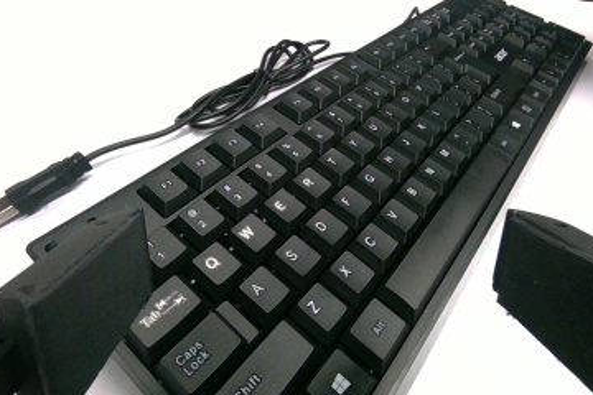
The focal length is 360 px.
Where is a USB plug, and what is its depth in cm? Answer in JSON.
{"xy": [37, 190], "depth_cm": 15.4}
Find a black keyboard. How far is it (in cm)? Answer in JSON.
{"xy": [320, 214], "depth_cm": 15.1}
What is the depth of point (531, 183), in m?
0.209
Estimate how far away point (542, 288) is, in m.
0.069
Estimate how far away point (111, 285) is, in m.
0.071
